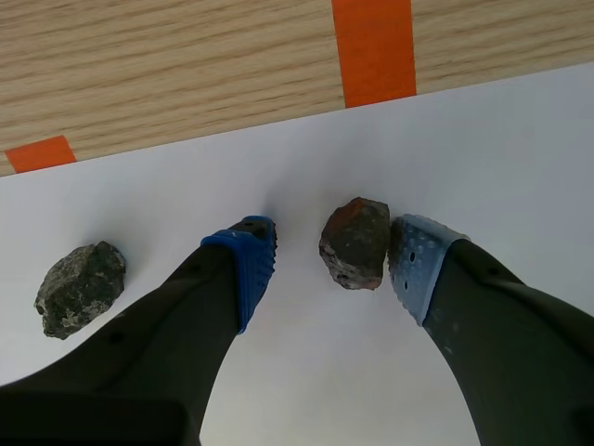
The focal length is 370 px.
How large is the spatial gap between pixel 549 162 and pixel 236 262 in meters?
0.10

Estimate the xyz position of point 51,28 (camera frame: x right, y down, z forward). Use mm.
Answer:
(-67, -54, 97)

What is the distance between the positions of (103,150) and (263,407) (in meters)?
0.11

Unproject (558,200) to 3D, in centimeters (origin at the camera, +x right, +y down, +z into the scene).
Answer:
(8.2, -0.9, 11.5)

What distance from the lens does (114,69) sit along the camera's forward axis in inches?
3.97

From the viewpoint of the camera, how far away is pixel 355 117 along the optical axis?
0.11m

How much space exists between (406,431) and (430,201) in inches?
4.09

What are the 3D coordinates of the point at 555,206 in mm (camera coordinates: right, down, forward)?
(82, -7, 116)

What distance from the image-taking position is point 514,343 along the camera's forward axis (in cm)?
7.9

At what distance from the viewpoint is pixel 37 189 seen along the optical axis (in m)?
0.11

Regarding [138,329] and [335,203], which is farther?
[335,203]

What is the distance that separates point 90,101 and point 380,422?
0.16 m

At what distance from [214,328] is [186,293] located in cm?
1.9

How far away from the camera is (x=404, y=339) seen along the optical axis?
0.14 meters

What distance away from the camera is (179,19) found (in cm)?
9.6

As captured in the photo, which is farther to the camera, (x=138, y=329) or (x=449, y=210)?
(x=449, y=210)

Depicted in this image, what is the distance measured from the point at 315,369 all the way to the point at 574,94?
0.12 m

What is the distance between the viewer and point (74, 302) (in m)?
0.11

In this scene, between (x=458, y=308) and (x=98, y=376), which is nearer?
(x=98, y=376)

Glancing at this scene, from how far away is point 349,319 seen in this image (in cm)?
13.3

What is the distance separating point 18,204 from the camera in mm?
115
